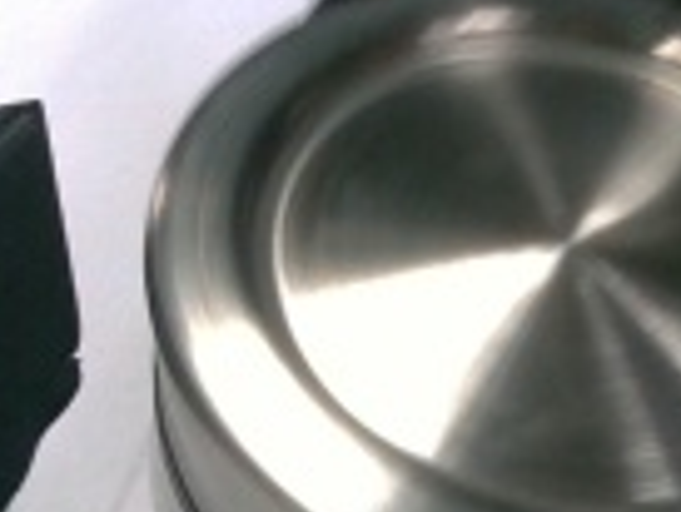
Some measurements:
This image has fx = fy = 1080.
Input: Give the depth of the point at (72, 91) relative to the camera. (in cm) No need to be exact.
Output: Maybe 30 cm.
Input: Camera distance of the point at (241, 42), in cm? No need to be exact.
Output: It's about 32 cm away.
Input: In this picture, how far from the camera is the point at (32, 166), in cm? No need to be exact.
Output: It's 11 cm away.
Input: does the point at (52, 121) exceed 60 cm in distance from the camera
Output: nope
